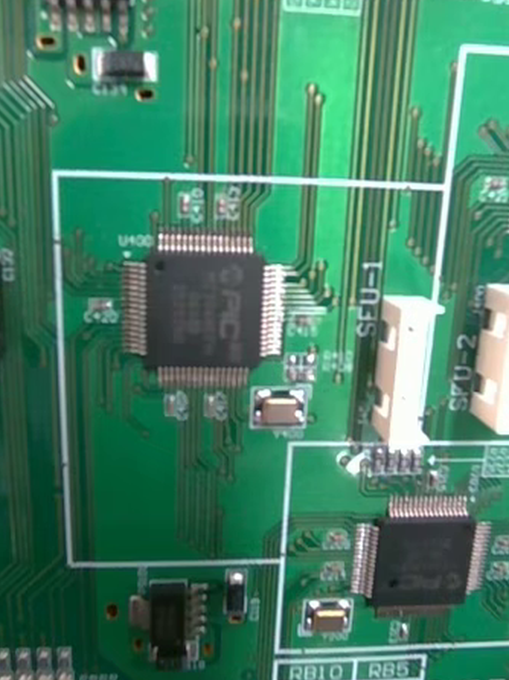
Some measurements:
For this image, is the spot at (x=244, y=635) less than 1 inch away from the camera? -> no
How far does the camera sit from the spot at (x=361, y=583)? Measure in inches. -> 2.4 inches
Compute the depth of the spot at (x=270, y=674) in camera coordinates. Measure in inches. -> 2.5 inches
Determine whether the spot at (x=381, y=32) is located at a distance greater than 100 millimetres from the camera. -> no
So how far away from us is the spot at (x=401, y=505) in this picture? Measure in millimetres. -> 60 millimetres
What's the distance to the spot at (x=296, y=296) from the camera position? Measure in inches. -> 2.1 inches
